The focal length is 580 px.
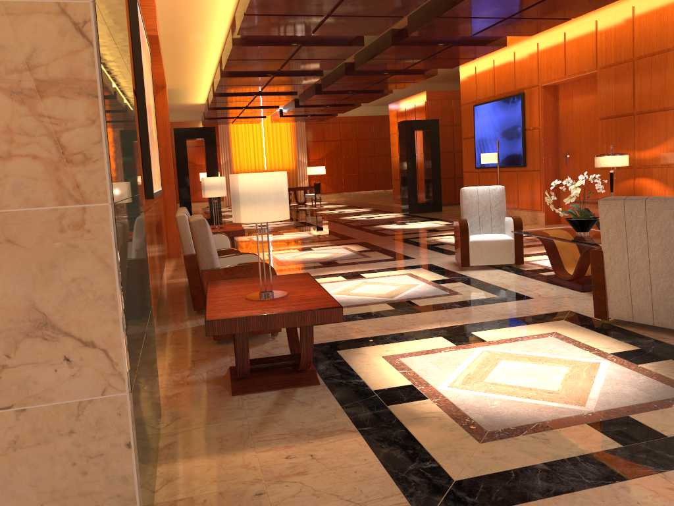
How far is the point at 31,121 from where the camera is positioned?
171 centimetres

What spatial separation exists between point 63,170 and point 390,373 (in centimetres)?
242

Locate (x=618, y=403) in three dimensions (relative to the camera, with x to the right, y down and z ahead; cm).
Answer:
(143, 88, 297)

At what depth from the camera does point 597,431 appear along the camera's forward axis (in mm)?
2682

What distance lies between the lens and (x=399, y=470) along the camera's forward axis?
2.43m

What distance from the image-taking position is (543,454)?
8.20 feet

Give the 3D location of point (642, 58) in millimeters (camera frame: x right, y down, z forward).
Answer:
(4479, -2513, 8562)

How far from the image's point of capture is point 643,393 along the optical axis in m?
3.08

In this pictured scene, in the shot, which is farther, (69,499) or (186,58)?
(186,58)

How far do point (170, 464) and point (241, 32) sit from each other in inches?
270

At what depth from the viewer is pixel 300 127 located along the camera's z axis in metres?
26.2

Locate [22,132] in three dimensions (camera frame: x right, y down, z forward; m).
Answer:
(-0.92, -0.28, 1.70)

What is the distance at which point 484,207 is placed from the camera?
7.26 meters

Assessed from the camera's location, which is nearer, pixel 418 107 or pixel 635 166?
pixel 635 166

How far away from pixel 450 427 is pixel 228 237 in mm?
4752

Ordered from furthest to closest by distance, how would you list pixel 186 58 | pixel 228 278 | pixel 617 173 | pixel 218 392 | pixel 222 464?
pixel 186 58 → pixel 617 173 → pixel 228 278 → pixel 218 392 → pixel 222 464

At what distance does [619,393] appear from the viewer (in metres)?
3.10

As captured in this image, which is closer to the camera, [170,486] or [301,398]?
[170,486]

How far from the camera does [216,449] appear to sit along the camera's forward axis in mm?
2710

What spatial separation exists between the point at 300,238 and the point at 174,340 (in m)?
6.85

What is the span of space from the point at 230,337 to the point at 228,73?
8637mm

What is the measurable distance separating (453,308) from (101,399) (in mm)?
3767

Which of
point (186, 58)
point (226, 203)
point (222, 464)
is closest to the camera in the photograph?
point (222, 464)
